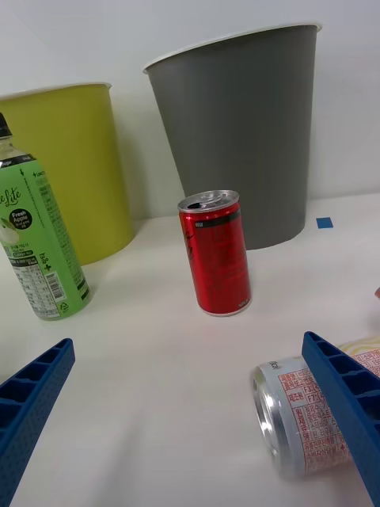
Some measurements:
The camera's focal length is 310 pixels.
How much is the width of the red can at (x=213, y=231)? Round it. Write numbers in words.
five centimetres
What's the span of the red can at (x=213, y=231) along its longest direction? Round it. Write numbers in words.
eleven centimetres
Looking at this photo, what's the depth of the red can at (x=213, y=231)? Round it. Write numbers in words.
twenty-five centimetres
Between the gray bin at (x=249, y=115) and the green bottle at (x=32, y=230), what's the distance? Round it. Write numbers in words.
twenty-four centimetres
